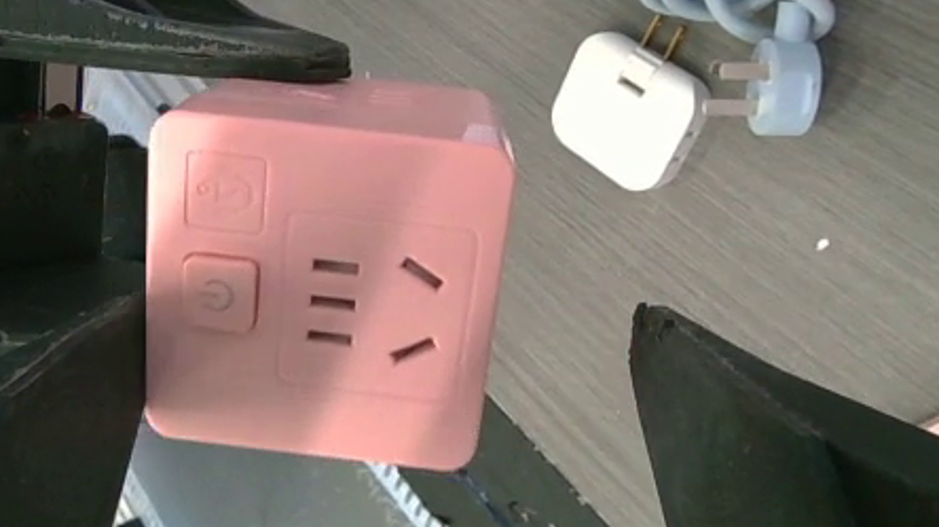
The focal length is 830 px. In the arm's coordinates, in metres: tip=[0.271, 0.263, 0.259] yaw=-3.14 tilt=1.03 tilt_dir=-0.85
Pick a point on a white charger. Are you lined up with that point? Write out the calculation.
White charger: at (627, 111)
Where the gripper would land if it went straight down: (869, 185)
Offset right in the image ~ -0.096 m
Offset up in the image ~ 0.024 m
Image right, in the arm's axes = (cos(yaw), sin(yaw)) = (cos(-3.14), sin(-3.14)) = (-1.000, -0.002)
Image up, in the arm's axes = (-sin(yaw), cos(yaw)) = (0.002, -1.000)
Move = offset right * image right + offset up * image up = -0.096 * (-1.000, -0.002) + 0.024 * (0.002, -1.000) = (0.096, -0.024) m
Goal = tip + move = (0.271, 0.263) + (0.096, -0.024) = (0.367, 0.239) m
Length of the move = sqrt(0.096**2 + (-0.024)**2) = 0.099 m
Lined up (within 0.02 m)? 0.099 >= 0.02, so no
